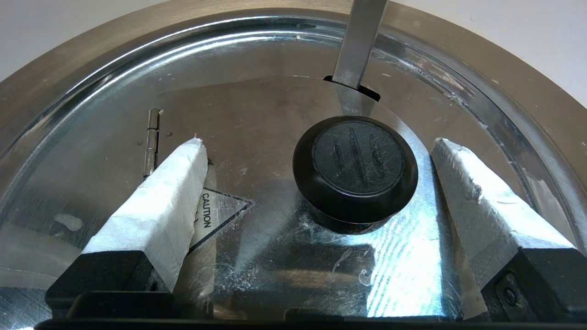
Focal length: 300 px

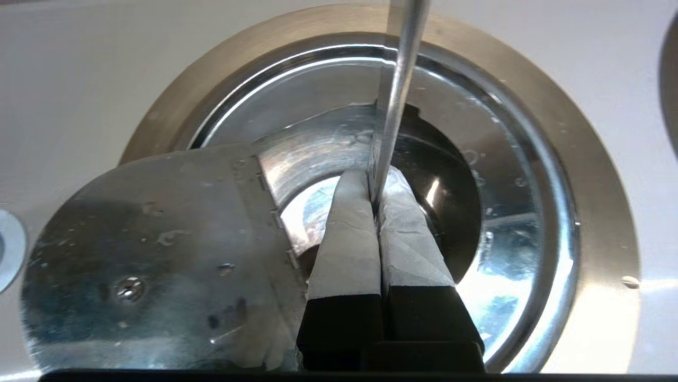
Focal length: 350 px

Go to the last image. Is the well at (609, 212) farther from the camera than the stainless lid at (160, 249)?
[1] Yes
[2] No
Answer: [1]
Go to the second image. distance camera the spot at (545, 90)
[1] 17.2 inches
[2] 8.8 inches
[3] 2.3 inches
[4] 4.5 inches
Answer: [2]
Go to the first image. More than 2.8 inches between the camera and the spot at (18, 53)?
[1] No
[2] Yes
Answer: [2]
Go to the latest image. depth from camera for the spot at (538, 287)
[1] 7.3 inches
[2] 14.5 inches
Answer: [1]
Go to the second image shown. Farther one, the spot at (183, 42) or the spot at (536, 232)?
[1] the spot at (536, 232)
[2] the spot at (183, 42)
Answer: [2]
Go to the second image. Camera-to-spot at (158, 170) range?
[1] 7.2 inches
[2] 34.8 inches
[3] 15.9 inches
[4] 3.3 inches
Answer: [1]
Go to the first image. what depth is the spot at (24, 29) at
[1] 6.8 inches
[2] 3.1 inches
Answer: [1]
